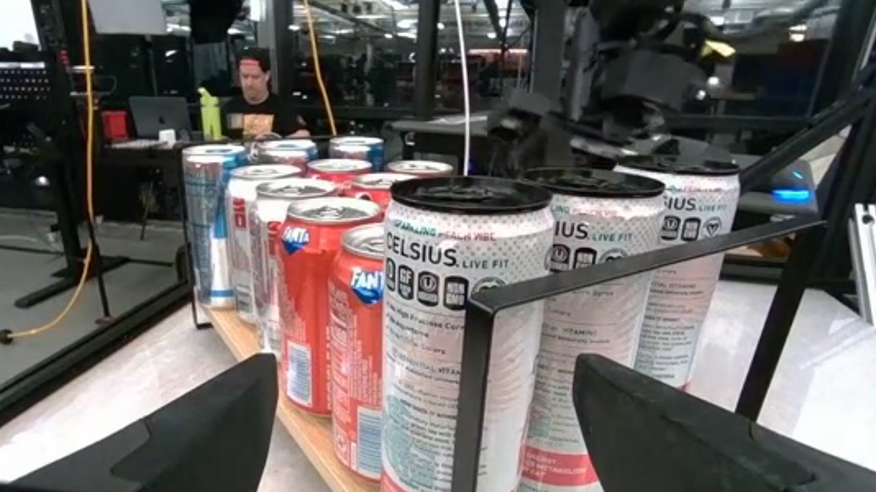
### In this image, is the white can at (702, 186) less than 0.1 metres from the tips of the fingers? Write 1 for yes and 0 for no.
0

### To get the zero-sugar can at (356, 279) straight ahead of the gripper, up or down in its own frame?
down

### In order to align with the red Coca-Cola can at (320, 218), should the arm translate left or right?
left

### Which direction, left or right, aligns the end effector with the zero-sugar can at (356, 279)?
left

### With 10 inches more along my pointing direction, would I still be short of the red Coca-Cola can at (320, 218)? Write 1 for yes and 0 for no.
0

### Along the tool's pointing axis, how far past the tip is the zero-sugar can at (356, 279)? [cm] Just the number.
11.9

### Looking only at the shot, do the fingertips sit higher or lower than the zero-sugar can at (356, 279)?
lower

